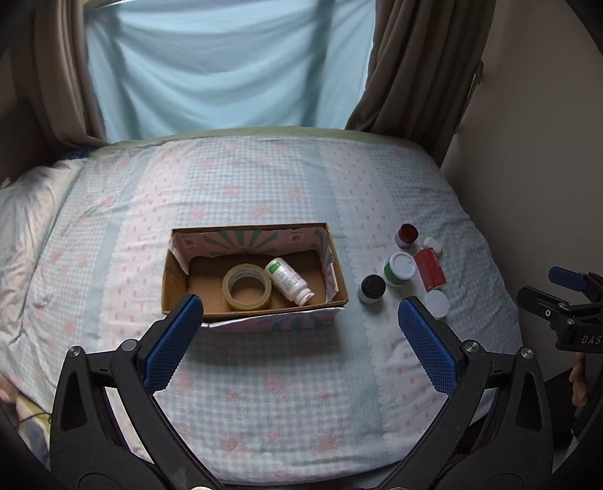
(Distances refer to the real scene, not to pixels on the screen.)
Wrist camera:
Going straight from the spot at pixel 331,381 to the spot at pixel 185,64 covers 118.7 cm.
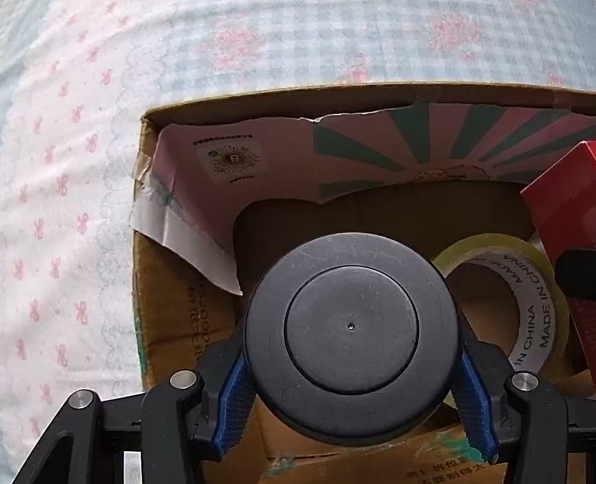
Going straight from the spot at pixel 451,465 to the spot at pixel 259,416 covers 10.8 cm.
